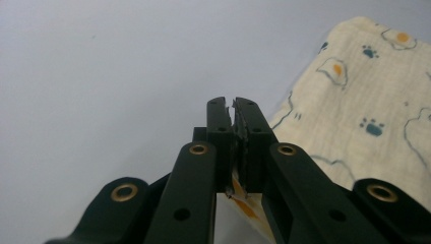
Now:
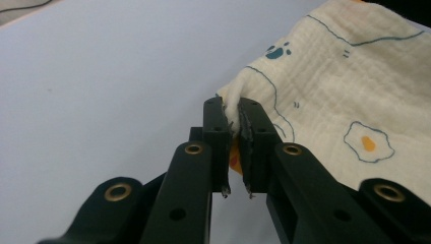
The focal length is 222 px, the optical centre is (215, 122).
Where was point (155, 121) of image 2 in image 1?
[189, 73]
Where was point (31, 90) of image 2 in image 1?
[72, 36]
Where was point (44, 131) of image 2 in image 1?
[81, 71]
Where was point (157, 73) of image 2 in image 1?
[194, 33]
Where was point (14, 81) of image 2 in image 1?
[58, 27]
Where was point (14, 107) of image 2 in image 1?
[55, 48]
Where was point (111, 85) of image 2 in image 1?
[148, 39]
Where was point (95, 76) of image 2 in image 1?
[133, 30]
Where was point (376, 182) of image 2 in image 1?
on the gripper
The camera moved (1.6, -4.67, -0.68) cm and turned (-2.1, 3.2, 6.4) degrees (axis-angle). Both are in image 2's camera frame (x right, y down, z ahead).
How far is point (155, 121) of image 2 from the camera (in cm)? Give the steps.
Match in image 1: (189, 73)
Lens distortion: small
With the camera's turn undone = (189, 73) rotated by (2.1, -3.2, -6.4) degrees = (170, 68)
Parallax in y = 68 - 121 = -53 px
Pixels from centre = 68 - 122 = -54 px
Depth = (focal length · move down - pixels from centre · move ahead) / parallax = (222 · (-4.67) - (-54) · (-0.68)) / (-53) = (-1036.74 - 36.72) / (-53) = -1073.46 / (-53) = 20.3 cm
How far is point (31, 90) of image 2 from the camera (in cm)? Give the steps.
Match in image 1: (72, 36)
Lens distortion: small
With the camera's turn undone = (72, 36) rotated by (2.1, -3.2, -6.4) degrees = (42, 41)
Parallax in y = 41 - 90 = -49 px
Pixels from centre = 41 - 122 = -81 px
Depth = (focal length · move down - pixels from centre · move ahead) / parallax = (222 · (-4.67) - (-81) · (-0.68)) / (-49) = (-1036.74 - 55.08) / (-49) = -1091.82 / (-49) = 22.3 cm
